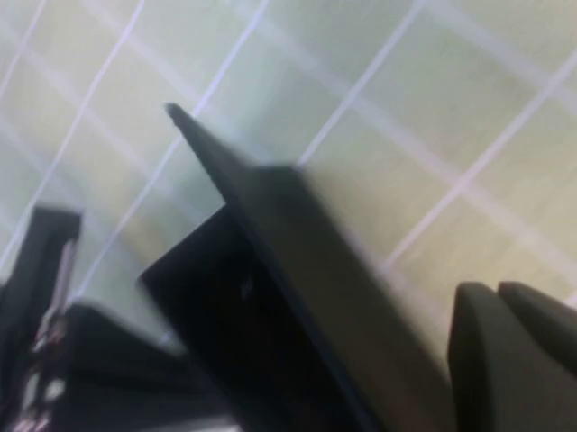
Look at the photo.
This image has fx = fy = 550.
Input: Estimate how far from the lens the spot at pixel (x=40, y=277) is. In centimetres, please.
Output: About 21.2 centimetres from the camera.
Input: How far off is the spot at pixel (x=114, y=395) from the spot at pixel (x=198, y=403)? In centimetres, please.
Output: ~3.2 centimetres
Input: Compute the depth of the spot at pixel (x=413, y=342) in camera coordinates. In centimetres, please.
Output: 19.6 centimetres, roughly.
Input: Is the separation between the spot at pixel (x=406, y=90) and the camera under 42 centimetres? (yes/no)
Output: Yes
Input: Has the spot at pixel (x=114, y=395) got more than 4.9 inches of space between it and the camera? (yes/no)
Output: Yes
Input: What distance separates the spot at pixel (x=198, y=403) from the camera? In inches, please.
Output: It's 8.3 inches away.
